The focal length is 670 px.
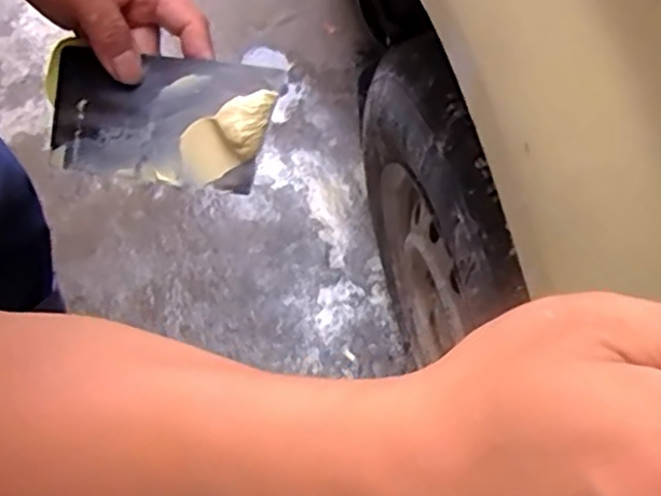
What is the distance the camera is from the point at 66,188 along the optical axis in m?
1.37

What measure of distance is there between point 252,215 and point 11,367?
3.261 feet

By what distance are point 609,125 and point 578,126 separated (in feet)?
0.06

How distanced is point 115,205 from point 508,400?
1.26 metres

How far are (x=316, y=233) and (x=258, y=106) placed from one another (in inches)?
33.14

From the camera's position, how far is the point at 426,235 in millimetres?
706

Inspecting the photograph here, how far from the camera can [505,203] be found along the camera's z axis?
350mm

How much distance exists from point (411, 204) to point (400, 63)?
0.20 metres

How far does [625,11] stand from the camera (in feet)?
0.87

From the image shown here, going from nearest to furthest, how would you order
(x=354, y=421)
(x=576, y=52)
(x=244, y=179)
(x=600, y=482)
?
(x=600, y=482) → (x=354, y=421) → (x=576, y=52) → (x=244, y=179)

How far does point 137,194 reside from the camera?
131.1cm

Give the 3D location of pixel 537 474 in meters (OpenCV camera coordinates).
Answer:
(0.050, 0.055, 0.163)

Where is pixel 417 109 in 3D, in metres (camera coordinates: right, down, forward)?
(0.073, -0.116, 0.563)

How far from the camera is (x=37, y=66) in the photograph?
62.28 inches

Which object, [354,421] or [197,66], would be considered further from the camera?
[197,66]

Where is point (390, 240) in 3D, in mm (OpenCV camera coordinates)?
(82, -10, 908)

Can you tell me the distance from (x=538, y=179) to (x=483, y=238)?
171 mm

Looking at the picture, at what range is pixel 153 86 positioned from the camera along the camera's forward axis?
1.278 ft

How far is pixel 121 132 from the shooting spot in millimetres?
396

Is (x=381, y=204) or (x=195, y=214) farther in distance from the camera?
(x=195, y=214)

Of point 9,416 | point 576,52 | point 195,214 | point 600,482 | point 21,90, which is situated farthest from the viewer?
point 21,90

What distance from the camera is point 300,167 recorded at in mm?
1308

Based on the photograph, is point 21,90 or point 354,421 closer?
point 354,421
